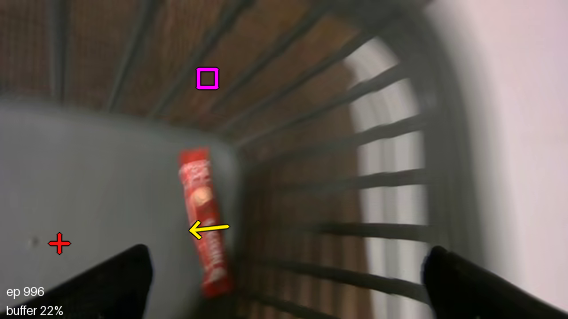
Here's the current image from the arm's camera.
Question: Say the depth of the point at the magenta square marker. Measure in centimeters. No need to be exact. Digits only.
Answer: 21

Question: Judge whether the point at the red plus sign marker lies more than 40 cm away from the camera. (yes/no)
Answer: No

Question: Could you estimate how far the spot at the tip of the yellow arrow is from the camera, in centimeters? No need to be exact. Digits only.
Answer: 29

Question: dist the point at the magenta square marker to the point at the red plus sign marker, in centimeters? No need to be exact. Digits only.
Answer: 18

